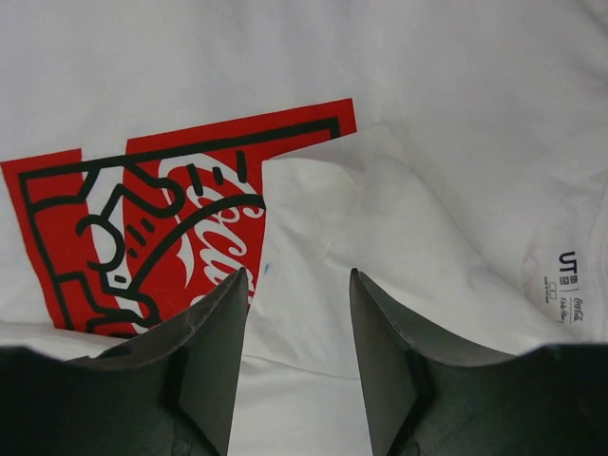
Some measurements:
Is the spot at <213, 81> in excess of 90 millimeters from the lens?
Yes

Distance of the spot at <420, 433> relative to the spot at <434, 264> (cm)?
19.3 centimeters

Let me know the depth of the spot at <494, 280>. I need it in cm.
24.3 centimeters

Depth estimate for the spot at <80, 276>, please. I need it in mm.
280 millimeters

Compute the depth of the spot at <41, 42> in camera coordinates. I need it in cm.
24.2 centimeters

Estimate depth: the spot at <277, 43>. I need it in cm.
22.4 centimeters

